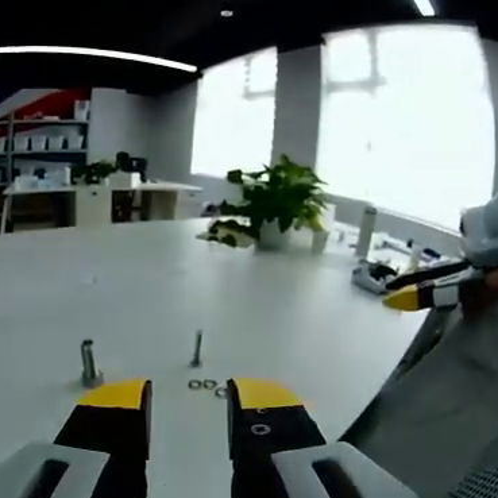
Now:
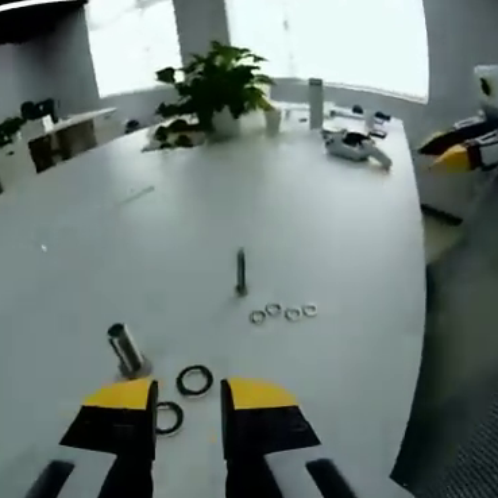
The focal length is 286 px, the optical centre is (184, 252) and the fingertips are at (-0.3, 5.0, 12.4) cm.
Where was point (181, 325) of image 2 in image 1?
[140, 368]
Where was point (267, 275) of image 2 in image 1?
[223, 361]
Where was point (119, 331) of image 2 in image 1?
[88, 344]
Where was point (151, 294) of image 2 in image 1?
[135, 342]
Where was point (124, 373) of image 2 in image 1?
[83, 377]
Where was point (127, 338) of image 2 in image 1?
[91, 352]
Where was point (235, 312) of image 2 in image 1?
[182, 375]
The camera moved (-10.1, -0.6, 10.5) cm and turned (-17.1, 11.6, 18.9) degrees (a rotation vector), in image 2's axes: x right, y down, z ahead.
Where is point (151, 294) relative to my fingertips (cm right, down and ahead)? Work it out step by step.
Same point in image 1: (135, 342)
Lens distortion: small
Without the rotation = (135, 342) rotated by (17.1, -11.6, -18.9) degrees = (96, 277)
Parallax in x = 96 - 151 = -55 px
Pixels from centre = 96 - 184 = -88 px
Depth = (focal length × move right - pixels from centre × move ahead) / parallax = (286 × (-10.1) - (-88) × 10.5) / (-55) = (-2888.6 - (-924)) / (-55) = -1964.6 / (-55) = 35.7 cm
Right of the camera ≈ -4.2 cm
Down from the camera ≈ 5.4 cm
Offset = (right, down, depth) - fingertips = (-4.2, 5.4, 35.7) - (-0.3, 5.0, 12.4) = (-3.9, 0.4, 23.3) cm
Is that point where the fingertips would close? no
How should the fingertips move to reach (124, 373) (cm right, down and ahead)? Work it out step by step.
Same point in image 1: (83, 377)
Lens distortion: large, but it mostly cancels out here
Without the rotation = (83, 377) rotated by (17.1, -11.6, -18.9) degrees = (60, 325)
Parallax in x = 60 - 124 = -64 px
Pixels from centre = 60 - 184 = -124 px
Depth = (focal length × move right - pixels from centre × move ahead) / parallax = (286 × (-10.1) - (-124) × 10.5) / (-64) = (-2888.6 - (-1302)) / (-64) = -1586.6 / (-64) = 24.8 cm
Right of the camera ≈ -5.6 cm
Down from the camera ≈ 11.3 cm
Offset = (right, down, depth) - fingertips = (-5.6, 11.3, 24.8) - (-0.3, 5.0, 12.4) = (-5.3, 6.3, 12.4) cm
Is that point where the fingertips would close? no
